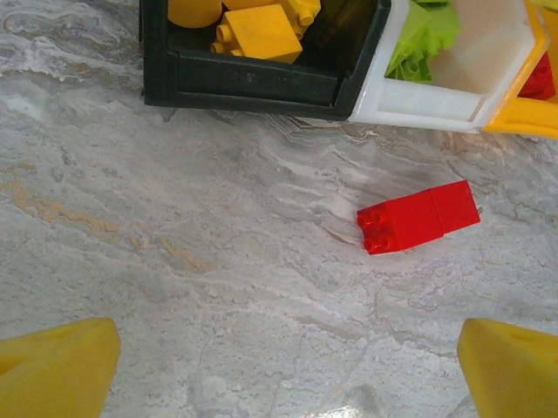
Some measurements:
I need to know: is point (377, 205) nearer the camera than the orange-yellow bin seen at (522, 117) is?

Yes

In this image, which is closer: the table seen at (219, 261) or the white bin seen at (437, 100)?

The table

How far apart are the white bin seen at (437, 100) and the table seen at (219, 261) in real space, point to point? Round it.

About 18 cm

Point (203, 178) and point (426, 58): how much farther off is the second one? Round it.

About 8 cm

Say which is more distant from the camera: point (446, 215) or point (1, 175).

Point (446, 215)

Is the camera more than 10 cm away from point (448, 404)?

Yes

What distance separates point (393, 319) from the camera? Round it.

About 23 cm

